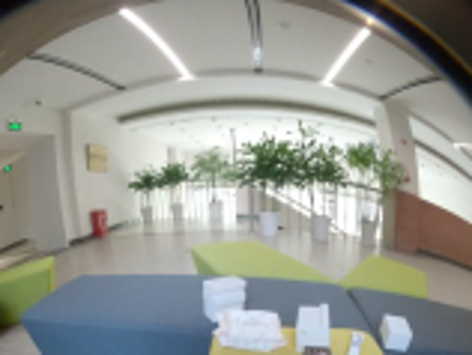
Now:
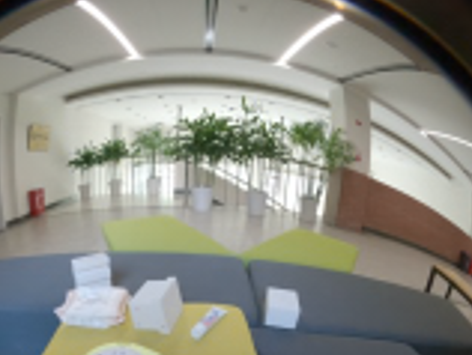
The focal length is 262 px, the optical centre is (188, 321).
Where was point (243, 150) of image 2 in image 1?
[305, 174]
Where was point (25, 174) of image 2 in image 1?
[86, 194]
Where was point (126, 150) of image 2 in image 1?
[187, 174]
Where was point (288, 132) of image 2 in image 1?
[344, 156]
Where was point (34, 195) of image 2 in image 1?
[96, 216]
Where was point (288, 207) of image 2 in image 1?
[347, 231]
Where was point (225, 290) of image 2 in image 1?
[344, 316]
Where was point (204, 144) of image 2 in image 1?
[268, 169]
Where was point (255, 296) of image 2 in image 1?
[368, 322]
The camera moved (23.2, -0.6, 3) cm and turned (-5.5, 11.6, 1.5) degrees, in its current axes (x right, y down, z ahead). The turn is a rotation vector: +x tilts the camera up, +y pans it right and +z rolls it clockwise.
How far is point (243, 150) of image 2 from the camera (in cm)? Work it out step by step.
Match in image 1: (305, 174)
Lens distortion: too large to triangulate
Depth: about 330.6 cm
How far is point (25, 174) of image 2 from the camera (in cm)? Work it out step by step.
Match in image 1: (86, 194)
Lens distortion: too large to triangulate
Depth: about 377.8 cm
